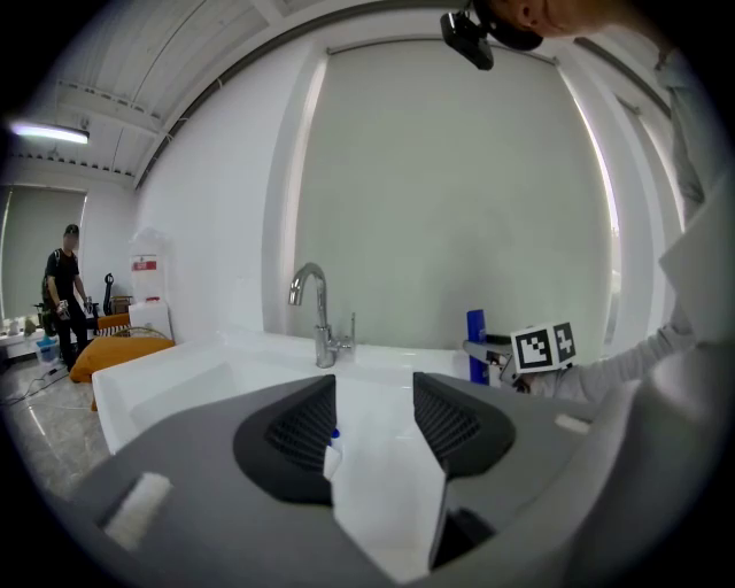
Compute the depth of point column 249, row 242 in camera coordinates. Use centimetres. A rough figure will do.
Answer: 52cm
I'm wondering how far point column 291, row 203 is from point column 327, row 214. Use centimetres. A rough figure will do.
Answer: 17cm
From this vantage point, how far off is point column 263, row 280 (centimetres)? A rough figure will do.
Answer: 53cm
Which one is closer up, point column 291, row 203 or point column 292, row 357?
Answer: Point column 292, row 357
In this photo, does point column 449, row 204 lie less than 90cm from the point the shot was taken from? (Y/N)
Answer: Y
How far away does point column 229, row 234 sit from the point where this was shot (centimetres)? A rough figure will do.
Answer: 55cm
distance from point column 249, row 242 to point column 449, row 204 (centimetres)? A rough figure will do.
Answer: 70cm
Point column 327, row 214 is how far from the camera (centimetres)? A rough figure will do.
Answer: 62cm
